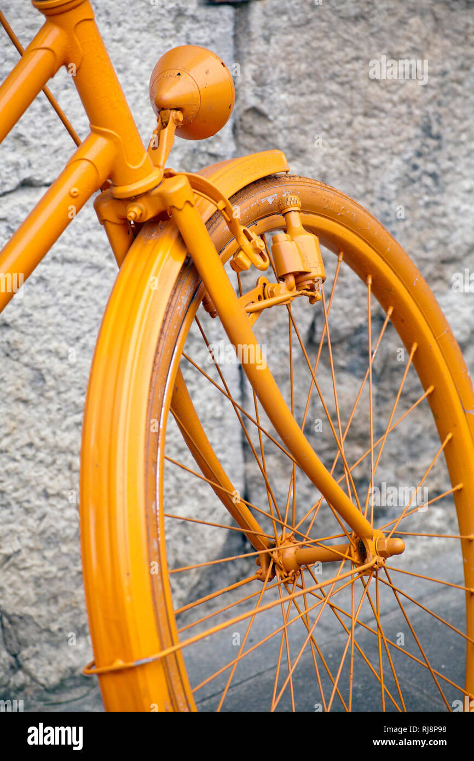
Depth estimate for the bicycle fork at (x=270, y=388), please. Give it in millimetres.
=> about 872 mm
